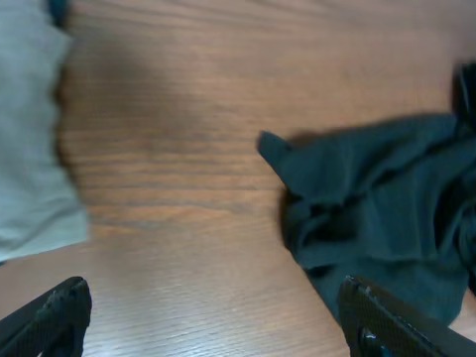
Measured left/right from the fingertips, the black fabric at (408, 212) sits 19.4 cm right.
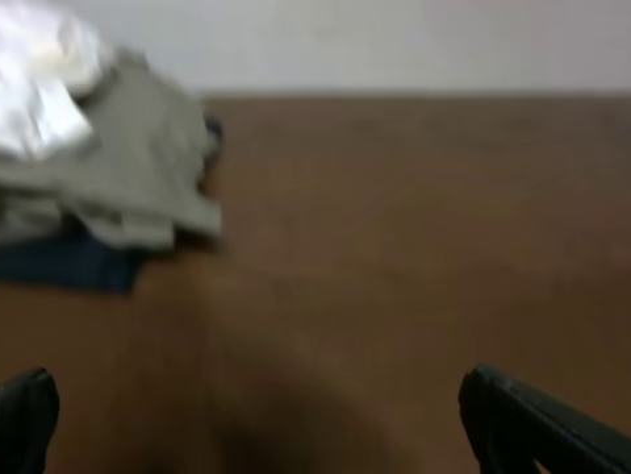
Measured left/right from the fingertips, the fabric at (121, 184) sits 8.6 cm left.
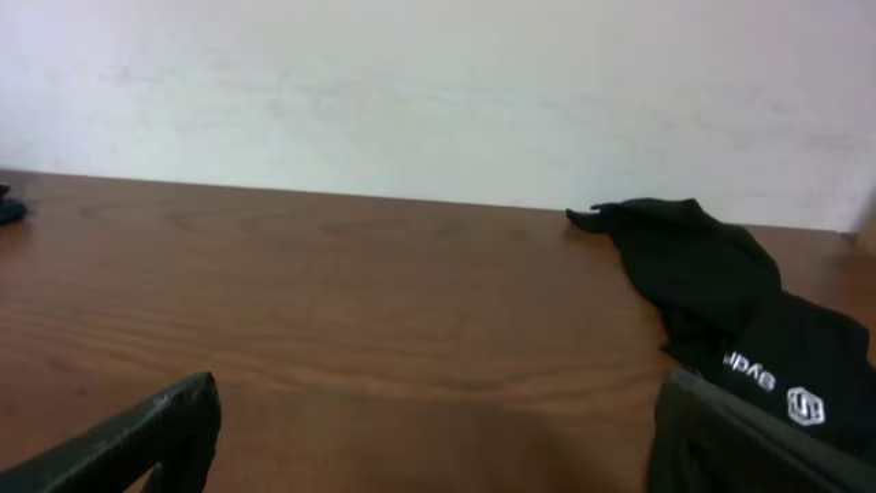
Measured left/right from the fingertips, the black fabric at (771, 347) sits 23.1 cm right.
